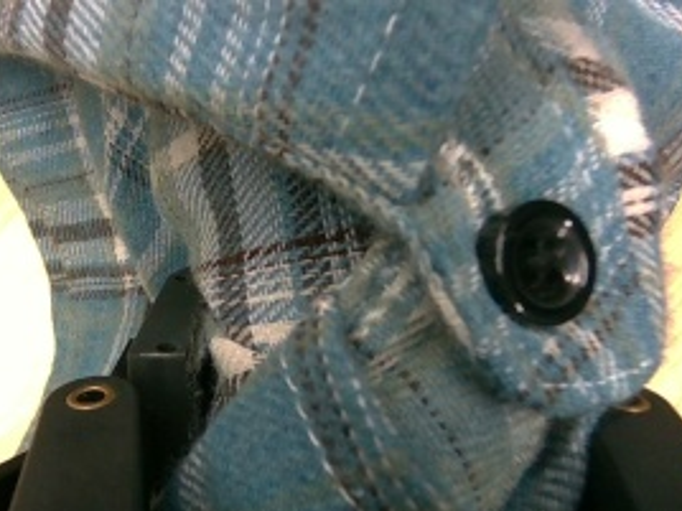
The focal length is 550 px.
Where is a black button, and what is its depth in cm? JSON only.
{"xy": [533, 247], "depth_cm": 5.6}
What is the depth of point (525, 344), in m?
0.057
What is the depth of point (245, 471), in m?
0.065
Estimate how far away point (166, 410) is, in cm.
8.2
